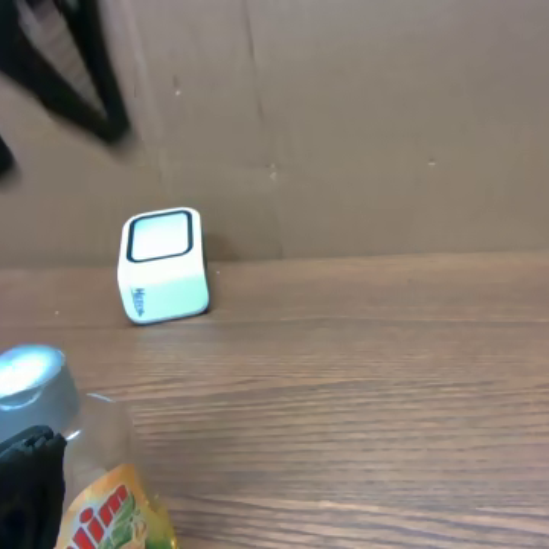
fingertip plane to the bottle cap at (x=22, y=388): 7 centimetres
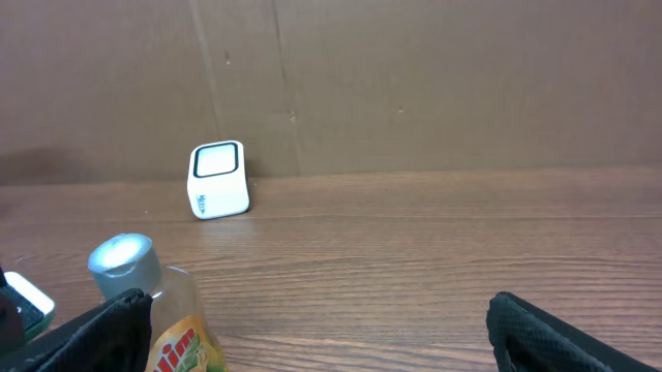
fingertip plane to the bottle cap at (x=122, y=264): 7 centimetres
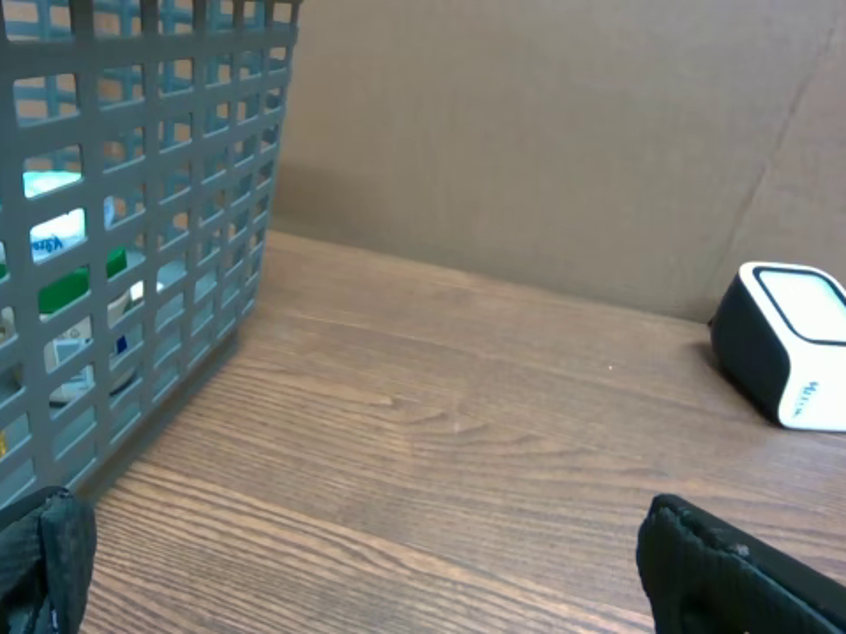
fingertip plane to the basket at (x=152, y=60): 16 centimetres
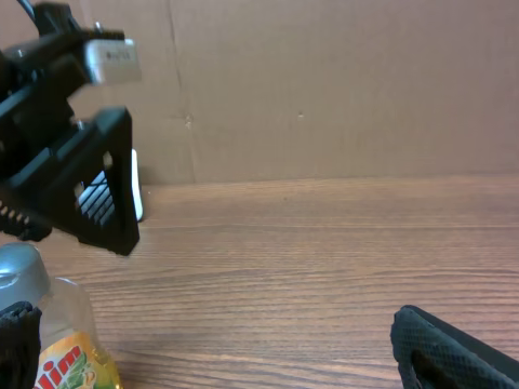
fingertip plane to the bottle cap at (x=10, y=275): 7 centimetres
